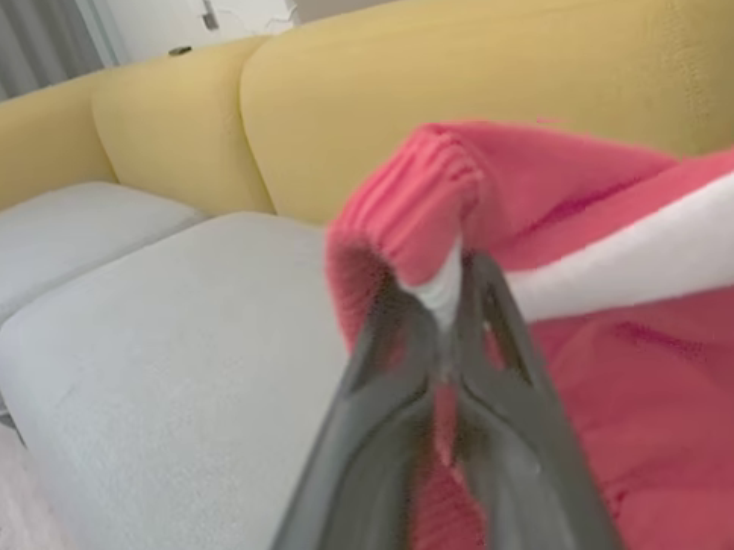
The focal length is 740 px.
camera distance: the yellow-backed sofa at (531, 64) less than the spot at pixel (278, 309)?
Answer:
Yep
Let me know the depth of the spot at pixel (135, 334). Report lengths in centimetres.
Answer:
107.2
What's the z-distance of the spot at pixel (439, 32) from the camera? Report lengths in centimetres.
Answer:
99.2
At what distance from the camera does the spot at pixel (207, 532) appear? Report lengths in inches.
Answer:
25.6
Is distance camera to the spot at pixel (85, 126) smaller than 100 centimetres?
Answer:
Nope
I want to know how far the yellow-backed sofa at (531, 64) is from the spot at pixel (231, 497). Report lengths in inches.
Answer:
22.1
